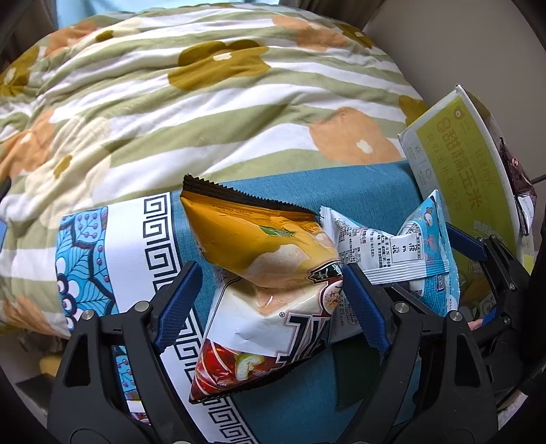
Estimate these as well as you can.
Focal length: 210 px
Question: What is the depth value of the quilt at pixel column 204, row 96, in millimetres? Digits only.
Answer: 365

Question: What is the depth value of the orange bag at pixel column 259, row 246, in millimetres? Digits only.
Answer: 83

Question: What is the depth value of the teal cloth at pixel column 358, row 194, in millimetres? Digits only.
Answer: 192

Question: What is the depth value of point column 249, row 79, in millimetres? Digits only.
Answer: 395

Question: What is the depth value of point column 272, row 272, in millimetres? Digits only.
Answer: 86

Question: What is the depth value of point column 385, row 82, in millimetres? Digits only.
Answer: 577

